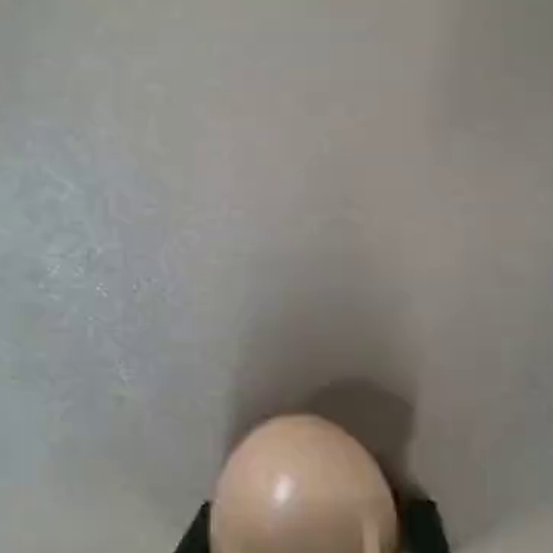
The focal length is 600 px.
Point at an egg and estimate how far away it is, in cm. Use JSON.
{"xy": [304, 518], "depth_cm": 12.3}
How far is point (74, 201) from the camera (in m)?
0.142
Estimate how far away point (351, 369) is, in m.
0.148
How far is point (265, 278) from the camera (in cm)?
14.4
